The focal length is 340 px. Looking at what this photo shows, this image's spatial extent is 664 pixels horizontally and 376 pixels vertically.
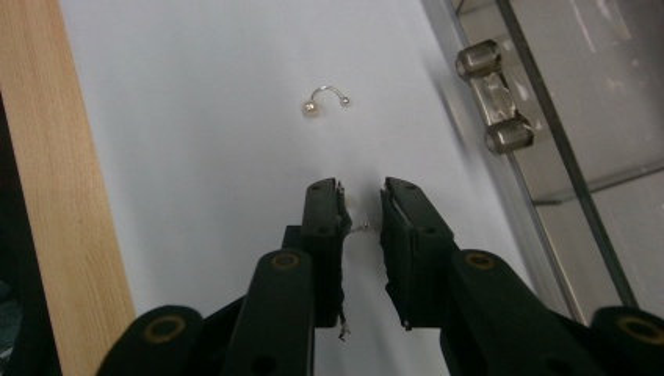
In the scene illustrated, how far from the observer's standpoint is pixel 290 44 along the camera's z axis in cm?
12.8

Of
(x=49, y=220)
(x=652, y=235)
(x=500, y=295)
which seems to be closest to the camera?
(x=500, y=295)

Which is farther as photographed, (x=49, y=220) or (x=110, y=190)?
(x=49, y=220)

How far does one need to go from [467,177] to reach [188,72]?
0.111 metres

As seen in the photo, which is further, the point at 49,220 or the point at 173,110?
the point at 49,220

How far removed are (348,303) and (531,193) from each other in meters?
0.074

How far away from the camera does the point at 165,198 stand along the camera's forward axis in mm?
128

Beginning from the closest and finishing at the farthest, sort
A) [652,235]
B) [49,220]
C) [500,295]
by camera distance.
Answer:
[500,295], [652,235], [49,220]

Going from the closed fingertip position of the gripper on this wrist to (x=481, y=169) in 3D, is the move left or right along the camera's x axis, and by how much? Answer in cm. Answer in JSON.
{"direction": "right", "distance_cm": 4.4}

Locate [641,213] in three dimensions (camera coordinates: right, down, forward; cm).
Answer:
(10.4, 0.9, 11.3)

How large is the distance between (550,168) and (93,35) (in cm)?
17.9

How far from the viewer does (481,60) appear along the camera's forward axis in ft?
0.336

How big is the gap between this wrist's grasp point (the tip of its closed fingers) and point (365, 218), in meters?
0.010

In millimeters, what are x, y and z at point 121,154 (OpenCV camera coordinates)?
(-81, -13, 130)

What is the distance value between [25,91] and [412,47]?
173 millimetres

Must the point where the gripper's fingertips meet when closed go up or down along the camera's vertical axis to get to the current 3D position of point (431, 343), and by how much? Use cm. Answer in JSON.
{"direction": "down", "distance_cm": 4.6}

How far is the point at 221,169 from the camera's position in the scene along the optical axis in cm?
12.6

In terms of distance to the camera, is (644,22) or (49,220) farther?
(49,220)

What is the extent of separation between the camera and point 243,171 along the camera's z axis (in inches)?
4.95

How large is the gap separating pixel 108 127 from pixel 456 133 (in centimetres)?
13.1

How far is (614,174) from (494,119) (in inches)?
1.97

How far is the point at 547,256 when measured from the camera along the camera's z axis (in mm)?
115

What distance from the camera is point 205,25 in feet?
0.429

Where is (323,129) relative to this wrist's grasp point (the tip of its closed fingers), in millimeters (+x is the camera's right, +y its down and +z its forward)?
(-12, -28, 12)

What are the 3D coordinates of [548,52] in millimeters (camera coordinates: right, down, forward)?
(76, -48, 119)

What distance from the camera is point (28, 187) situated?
152mm

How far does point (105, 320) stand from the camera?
0.476ft
